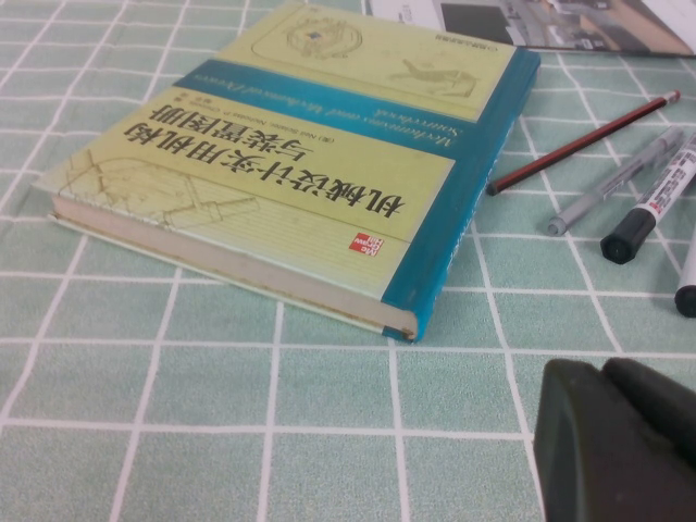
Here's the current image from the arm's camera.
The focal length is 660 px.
Find the distance between the surface at <10, 356> and the camera.
0.272 m
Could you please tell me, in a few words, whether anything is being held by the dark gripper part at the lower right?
Nothing visibly held
Quick one: how much further out is the surface at <16, 36> than the yellow-and-teal book at <295, 162>?
0.157 m
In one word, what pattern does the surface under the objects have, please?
Grid
Can you tell how far the surface at <365, 19> is from the camera?
0.473 m
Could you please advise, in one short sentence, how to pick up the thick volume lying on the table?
Grip it firmly across its thickness and keep it closed as you lift so the covers don't flop open.
